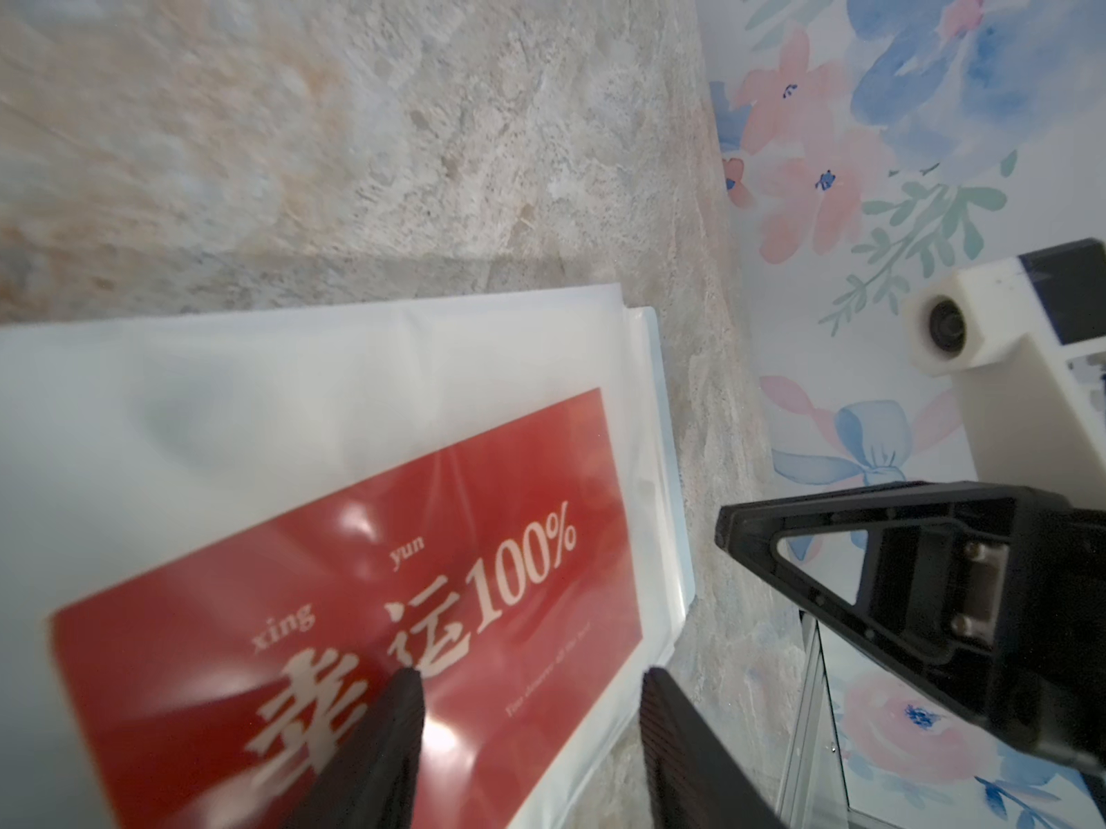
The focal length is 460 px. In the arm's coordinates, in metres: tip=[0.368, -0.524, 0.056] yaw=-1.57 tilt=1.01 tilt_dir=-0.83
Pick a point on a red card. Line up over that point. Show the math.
Red card: pixel (457, 568)
Spot straight below the gripper: (462, 660)
Gap right in the image ≈ -0.003 m
Gap up in the image ≈ 0.020 m
Image right, in the arm's axes = (cos(yaw), sin(yaw)) = (cos(-1.57), sin(-1.57)) = (0.001, -1.000)
Image up, in the arm's axes = (-sin(yaw), cos(yaw)) = (1.000, 0.001)
Move = gap right × image right + gap up × image up = -0.003 × (0.001, -1.000) + 0.020 × (1.000, 0.001) = (0.020, 0.003) m
Target = tip + move = (0.368, -0.524) + (0.020, 0.003) = (0.388, -0.521) m
Length of the move = √(0.020² + 0.003²) = 0.02022 m
Lined up before the move (within 0.02 m)? 0.02022 ≥ 0.02, so no
